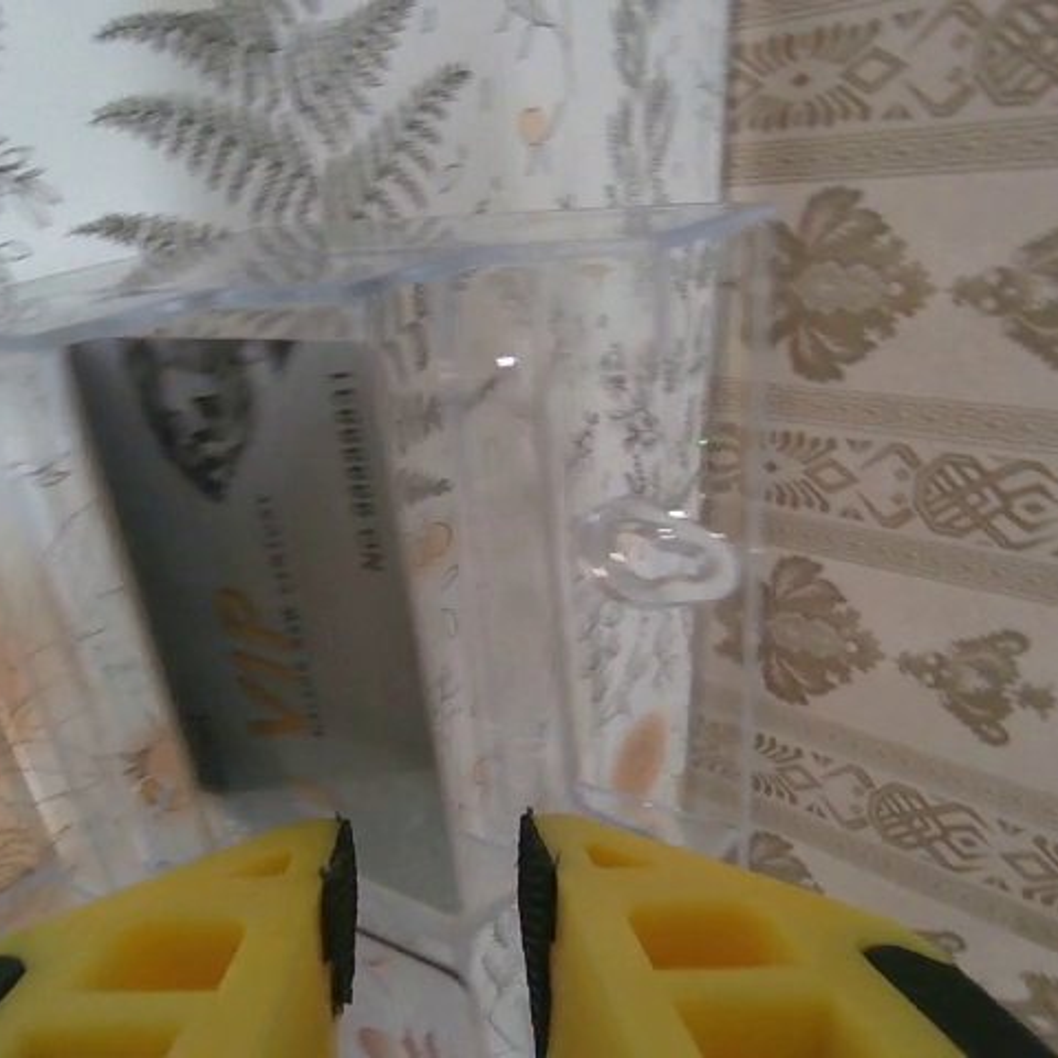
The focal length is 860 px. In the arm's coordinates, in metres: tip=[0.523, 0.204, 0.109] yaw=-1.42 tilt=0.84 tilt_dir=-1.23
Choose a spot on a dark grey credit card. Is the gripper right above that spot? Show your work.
Dark grey credit card: at (272, 574)
Going straight down, the gripper lands at: (53, 635)
Offset right in the image ≈ 0.007 m
Offset up in the image ≈ 0.022 m
Image right, in the arm's axes = (cos(yaw), sin(yaw)) = (cos(-1.42), sin(-1.42)) = (0.150, -0.989)
Image up, in the arm's axes = (-sin(yaw), cos(yaw)) = (0.989, 0.150)
Move = offset right × image right + offset up × image up = 0.007 × (0.150, -0.989) + 0.022 × (0.989, 0.150) = (0.023, -0.004) m
Goal = tip + move = (0.523, 0.204) + (0.023, -0.004) = (0.546, 0.200) m
Length of the move = √(0.023² + (-0.004)²) = 0.023 m
Lined up (within 0.02 m)? 0.023 ≥ 0.02, so no
